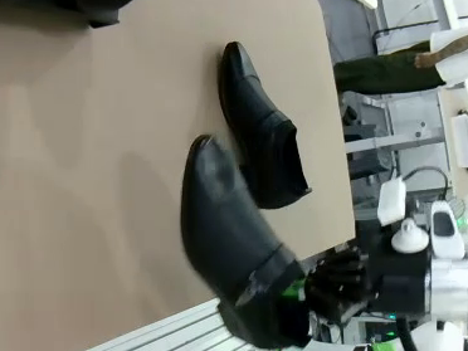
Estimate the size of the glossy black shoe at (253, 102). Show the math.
True span ≈ 27.1 cm
Edge pixels: (233, 41), (287, 204)
Span in the image = √((287 − 233)² + (204 − 41)²) = 172 px
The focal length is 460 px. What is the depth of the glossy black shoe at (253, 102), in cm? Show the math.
Depth = focal length × true span ÷ span in the image = 460 × 27.1 ÷ 172 = 72.5 cm
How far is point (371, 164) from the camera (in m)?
2.785
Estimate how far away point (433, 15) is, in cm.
349.1
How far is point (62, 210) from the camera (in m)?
0.471
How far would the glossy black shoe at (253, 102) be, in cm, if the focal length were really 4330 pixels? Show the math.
Depth = focal length × true span ÷ span in the image = 4330 × 27.1 ÷ 172 = 682.2 cm
